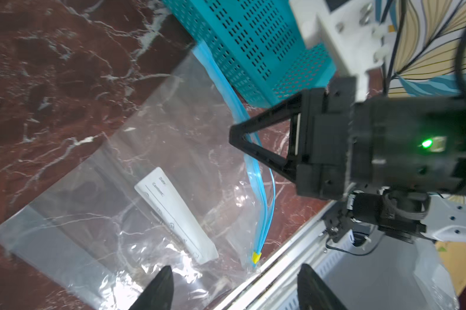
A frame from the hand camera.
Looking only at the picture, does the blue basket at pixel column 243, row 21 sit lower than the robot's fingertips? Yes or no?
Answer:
no
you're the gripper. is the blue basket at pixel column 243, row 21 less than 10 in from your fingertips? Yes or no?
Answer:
no
